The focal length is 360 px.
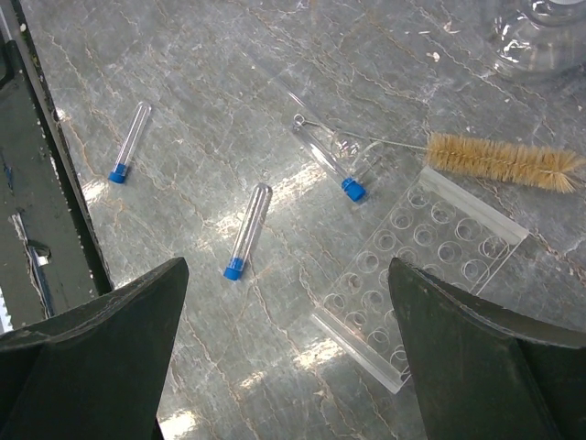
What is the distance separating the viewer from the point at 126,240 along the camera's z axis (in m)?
0.347

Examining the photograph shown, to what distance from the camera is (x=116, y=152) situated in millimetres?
363

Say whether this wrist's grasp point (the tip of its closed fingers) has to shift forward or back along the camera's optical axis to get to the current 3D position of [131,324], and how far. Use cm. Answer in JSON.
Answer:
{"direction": "back", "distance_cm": 5.0}

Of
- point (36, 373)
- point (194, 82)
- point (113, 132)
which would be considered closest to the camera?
point (36, 373)

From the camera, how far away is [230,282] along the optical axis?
1.014 ft

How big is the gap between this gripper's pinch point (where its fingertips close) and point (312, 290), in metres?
0.144

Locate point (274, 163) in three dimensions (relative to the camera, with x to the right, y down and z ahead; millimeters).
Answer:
(-15, -49, 309)

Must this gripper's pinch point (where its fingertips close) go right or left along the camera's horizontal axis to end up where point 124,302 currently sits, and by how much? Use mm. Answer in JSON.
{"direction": "left", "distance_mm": 44}

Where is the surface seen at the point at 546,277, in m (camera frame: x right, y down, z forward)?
(0.173, 0.038, 0.241)

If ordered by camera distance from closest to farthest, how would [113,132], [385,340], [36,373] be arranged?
[36,373] → [385,340] → [113,132]

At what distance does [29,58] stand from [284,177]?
361 mm

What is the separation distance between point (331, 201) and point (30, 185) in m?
0.336

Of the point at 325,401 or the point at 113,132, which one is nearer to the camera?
the point at 325,401

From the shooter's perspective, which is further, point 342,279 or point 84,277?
point 84,277

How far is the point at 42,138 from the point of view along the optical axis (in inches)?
15.53

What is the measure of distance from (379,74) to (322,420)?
277 millimetres

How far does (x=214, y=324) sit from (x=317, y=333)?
0.298 feet

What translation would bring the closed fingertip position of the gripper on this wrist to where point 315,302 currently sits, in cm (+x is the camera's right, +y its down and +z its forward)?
(2.1, 4.5, 13.7)

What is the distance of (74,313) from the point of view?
0.304 ft

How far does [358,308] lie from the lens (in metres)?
0.267

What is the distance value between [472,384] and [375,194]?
0.207m

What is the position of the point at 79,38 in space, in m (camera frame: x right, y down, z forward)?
(-0.237, -0.203, 0.396)

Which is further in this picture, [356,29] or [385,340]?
[356,29]

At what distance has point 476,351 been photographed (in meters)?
0.081

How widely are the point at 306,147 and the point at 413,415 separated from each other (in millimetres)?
221

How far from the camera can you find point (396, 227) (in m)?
0.269

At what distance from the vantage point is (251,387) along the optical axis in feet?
0.962
